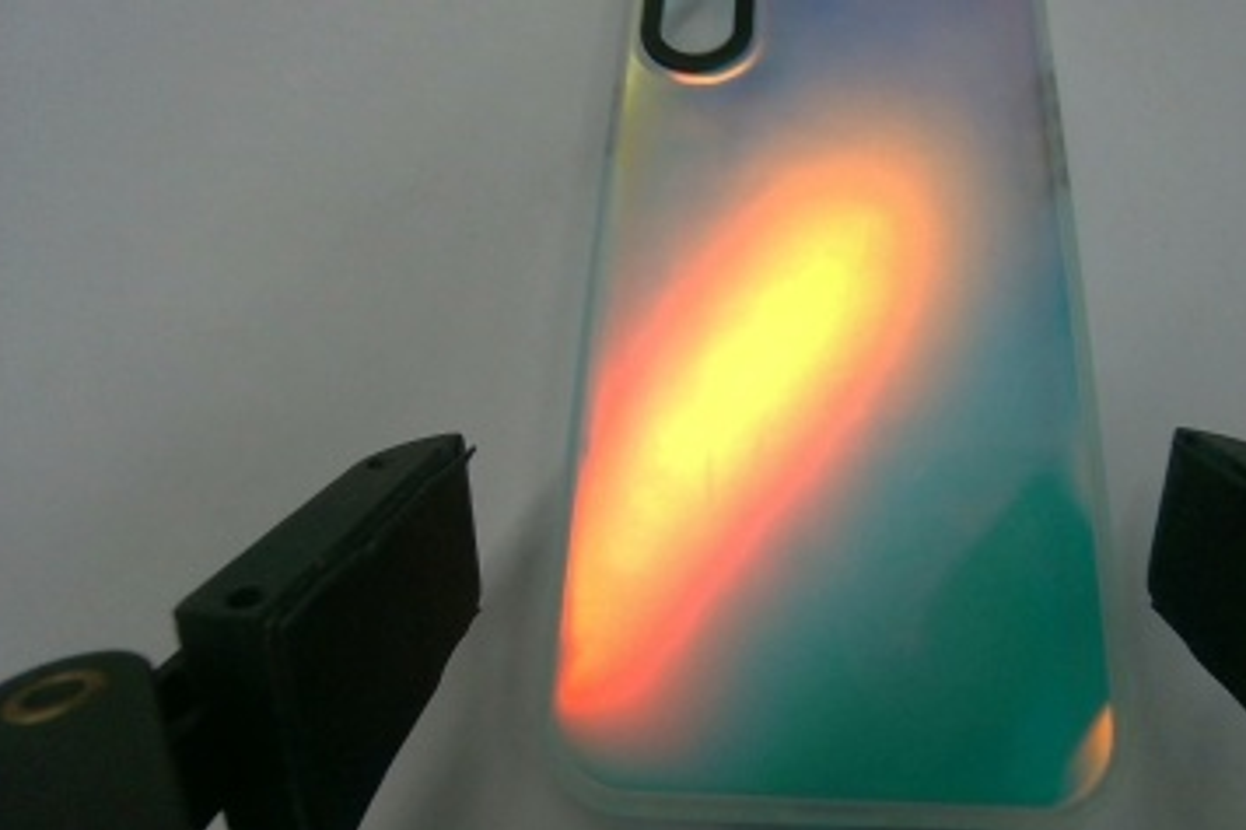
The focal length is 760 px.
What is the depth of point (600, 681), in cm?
10.4
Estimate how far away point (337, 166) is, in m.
0.134
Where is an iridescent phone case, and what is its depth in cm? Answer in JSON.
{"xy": [831, 656], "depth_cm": 10.4}
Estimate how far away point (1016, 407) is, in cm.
11.5
